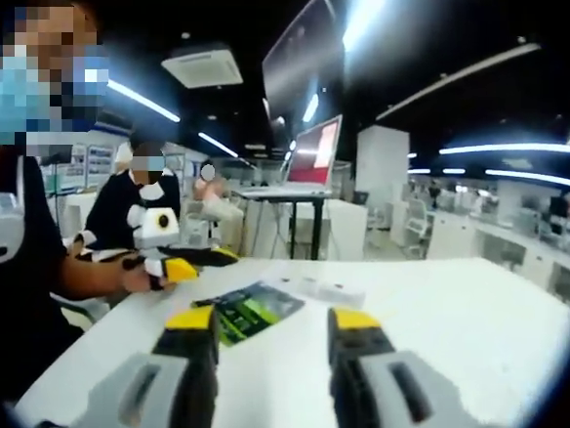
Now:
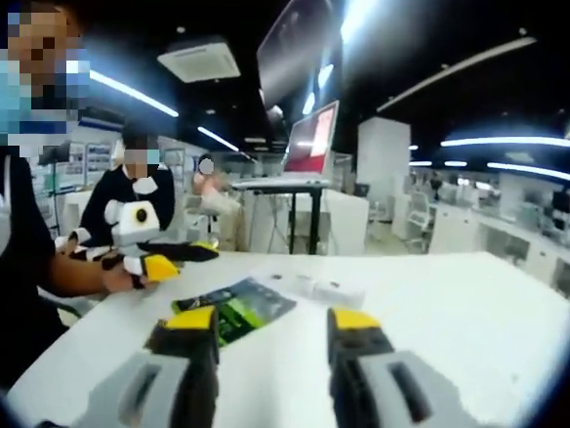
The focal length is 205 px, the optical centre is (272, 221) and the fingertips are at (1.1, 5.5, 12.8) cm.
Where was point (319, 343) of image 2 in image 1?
[320, 343]
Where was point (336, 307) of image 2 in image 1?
[338, 308]
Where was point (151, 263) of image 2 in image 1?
[172, 266]
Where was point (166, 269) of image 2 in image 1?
[185, 271]
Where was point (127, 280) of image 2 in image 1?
[145, 282]
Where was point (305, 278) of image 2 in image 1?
[312, 281]
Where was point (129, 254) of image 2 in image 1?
[150, 257]
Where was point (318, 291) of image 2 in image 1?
[324, 292]
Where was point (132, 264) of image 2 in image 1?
[153, 266]
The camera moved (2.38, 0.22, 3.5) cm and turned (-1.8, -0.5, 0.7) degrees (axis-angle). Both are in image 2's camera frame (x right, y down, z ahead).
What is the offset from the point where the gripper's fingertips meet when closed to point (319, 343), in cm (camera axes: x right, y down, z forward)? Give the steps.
Same point in image 1: (320, 343)
Lens distortion: too large to triangulate
Depth by eye ≈ 21.4 cm
Right of the camera ≈ 5.8 cm
Down from the camera ≈ 15.0 cm
Offset = (right, down, depth) - fingertips = (5.8, 15.0, 21.4) - (1.1, 5.5, 12.8) = (4.7, 9.5, 8.6) cm
Between the fingers? no
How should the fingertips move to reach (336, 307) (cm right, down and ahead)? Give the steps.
Same point in image 1: (338, 308)
Lens distortion: too large to triangulate
Depth by eye ≈ 29.6 cm
Right of the camera ≈ 10.2 cm
Down from the camera ≈ 13.8 cm
Offset = (right, down, depth) - fingertips = (10.2, 13.8, 29.6) - (1.1, 5.5, 12.8) = (9.1, 8.3, 16.8) cm
Between the fingers? no
